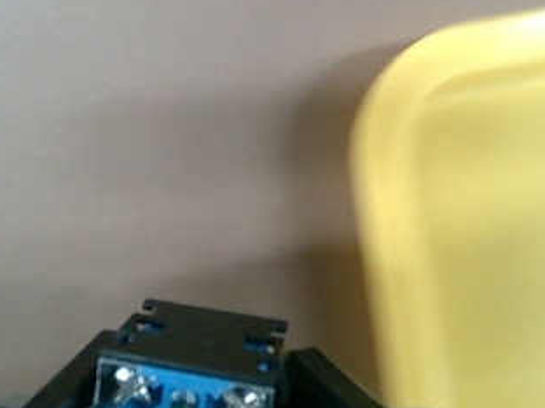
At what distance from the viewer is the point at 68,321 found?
0.765 ft

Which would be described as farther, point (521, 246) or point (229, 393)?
point (521, 246)

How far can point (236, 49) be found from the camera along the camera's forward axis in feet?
0.715

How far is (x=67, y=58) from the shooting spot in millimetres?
213

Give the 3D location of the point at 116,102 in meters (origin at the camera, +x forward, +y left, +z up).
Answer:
(0.218, 0.051, 0.033)

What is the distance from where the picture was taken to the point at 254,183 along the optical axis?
22.9 centimetres

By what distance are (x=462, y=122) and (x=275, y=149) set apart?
0.064m

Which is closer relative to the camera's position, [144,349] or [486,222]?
[144,349]

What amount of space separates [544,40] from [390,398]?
0.402 ft

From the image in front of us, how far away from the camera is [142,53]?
21.5 centimetres

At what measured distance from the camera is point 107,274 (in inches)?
9.09

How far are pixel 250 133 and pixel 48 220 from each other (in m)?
0.073

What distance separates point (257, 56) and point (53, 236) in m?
0.090

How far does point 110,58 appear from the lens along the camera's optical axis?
21.4 cm

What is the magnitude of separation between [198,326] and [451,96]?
0.132 m

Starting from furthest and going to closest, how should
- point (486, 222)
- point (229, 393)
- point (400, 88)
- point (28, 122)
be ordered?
point (486, 222) > point (28, 122) > point (400, 88) > point (229, 393)

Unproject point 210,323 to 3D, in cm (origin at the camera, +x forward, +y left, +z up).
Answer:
(13.9, 1.2, -2.4)

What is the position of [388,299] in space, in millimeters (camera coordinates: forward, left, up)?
(210, -35, -28)

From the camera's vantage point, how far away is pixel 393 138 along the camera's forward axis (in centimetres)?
19.8

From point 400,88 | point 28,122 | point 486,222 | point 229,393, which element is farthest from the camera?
point 486,222

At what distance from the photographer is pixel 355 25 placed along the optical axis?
0.723ft

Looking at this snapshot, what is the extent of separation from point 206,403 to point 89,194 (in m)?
0.123

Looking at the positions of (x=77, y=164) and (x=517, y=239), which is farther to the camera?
(x=517, y=239)
